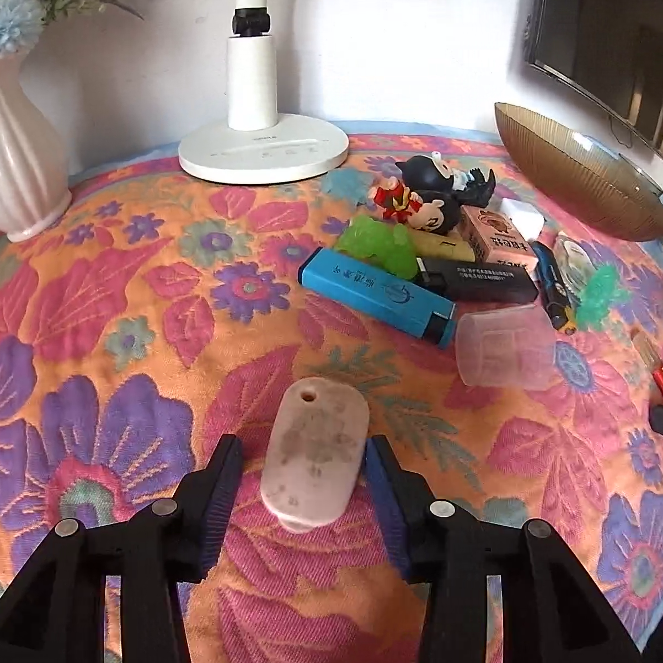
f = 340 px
Measure the width of the pale pink oval stone tag from the image.
=> ~3.4 centimetres
i need the depth for the pale pink oval stone tag
=> ~11.3 centimetres
